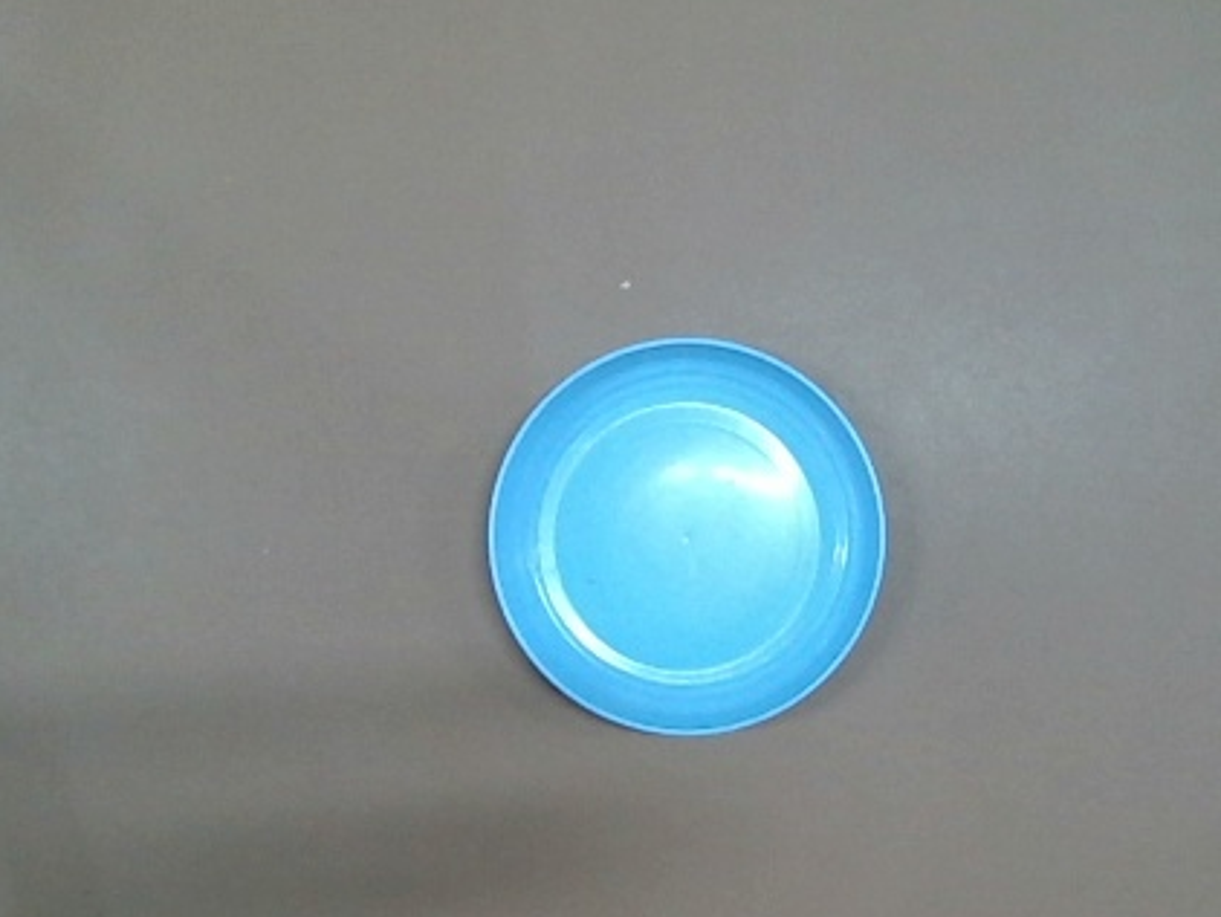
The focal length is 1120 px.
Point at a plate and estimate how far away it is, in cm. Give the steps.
Position in the image: (684, 507)
Edges: (687, 339), (687, 733)
Size in the image = 733 - 339 = 394 px
True size ≈ 19.9 cm
Depth = focal length · true size / size in the image = 1120 · 19.9 / 394 = 56.6 cm
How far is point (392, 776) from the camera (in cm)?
59.0
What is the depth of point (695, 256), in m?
0.570
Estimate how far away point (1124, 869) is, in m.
0.595
